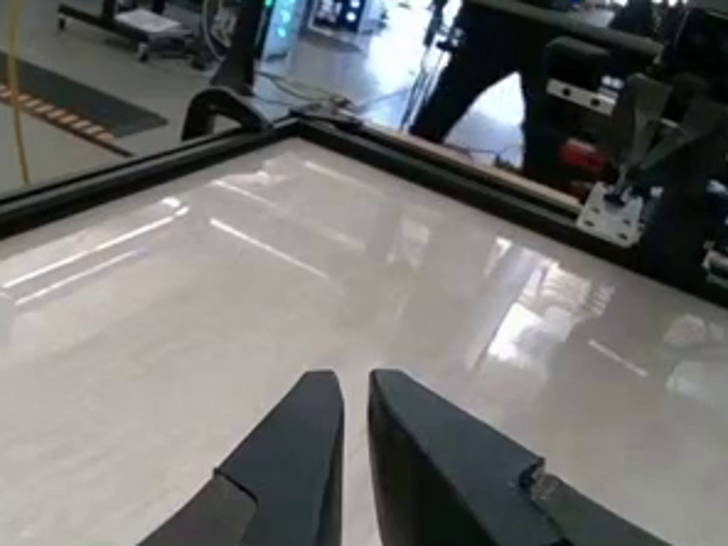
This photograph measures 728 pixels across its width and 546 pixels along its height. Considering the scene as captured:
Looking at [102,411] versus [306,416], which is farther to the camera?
[102,411]

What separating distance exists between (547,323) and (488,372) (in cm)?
10.7

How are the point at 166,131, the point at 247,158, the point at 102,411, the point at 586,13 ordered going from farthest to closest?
the point at 166,131 > the point at 586,13 > the point at 247,158 > the point at 102,411

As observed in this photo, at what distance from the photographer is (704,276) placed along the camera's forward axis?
698 mm

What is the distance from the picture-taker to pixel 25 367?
0.349 metres

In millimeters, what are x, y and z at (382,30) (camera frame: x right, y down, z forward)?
(103, -1536, 5107)

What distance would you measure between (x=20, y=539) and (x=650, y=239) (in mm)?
581

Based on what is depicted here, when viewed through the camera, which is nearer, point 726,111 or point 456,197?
point 726,111

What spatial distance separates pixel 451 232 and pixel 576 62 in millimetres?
166

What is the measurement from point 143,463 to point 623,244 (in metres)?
0.512

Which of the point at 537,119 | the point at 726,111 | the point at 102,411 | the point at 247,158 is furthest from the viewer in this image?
the point at 247,158

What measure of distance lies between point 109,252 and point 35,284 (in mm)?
65

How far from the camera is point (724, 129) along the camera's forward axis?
1.711ft

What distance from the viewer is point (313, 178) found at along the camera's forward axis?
68.8cm

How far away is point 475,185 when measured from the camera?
2.501 feet

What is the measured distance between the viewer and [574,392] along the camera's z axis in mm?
486

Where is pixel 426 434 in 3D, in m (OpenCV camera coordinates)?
(0.006, 0.017, 0.085)

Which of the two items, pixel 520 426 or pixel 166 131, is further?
pixel 166 131

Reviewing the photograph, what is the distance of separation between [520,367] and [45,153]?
100.97 inches

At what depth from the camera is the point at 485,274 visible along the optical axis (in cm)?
61.1

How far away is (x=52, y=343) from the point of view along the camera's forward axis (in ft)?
1.221

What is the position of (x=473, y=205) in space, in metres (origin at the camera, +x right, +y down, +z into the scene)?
(0.098, -0.062, 0.750)

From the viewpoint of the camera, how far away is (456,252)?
63.5 centimetres
